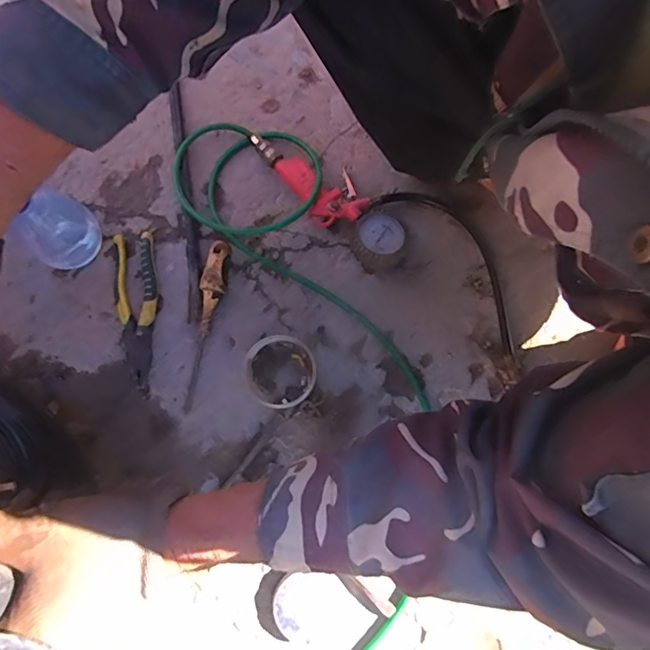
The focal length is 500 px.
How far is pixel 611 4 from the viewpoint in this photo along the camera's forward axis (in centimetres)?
17.4

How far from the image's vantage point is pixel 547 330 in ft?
2.069

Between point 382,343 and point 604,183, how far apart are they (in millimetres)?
446

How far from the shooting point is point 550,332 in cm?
62.9

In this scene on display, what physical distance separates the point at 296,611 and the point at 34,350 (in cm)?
44.6

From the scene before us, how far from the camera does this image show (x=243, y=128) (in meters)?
0.684

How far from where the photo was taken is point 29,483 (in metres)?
0.429

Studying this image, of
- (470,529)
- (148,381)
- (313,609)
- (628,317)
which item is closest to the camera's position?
(628,317)

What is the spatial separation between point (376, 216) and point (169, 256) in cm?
27.3

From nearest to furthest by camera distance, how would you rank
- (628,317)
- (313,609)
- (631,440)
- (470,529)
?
(631,440), (628,317), (470,529), (313,609)

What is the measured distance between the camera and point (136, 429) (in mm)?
605

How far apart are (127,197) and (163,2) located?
42.7 cm

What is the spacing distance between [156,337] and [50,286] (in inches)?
6.24

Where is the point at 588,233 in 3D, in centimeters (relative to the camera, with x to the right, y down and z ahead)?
(11.0, -3.8, 20.7)

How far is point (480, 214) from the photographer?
26.14 inches

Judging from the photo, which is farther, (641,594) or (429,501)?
(429,501)

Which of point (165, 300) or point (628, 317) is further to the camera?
point (165, 300)

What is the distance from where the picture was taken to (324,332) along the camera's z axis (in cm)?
63.2

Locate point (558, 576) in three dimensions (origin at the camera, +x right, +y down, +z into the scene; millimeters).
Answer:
(123, 132, 261)

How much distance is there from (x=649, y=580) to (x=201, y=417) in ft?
1.611

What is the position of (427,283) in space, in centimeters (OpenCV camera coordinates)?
(13.3, -5.4, 64.6)

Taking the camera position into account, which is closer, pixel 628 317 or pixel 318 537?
pixel 628 317

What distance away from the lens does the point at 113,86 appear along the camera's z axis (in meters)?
0.281
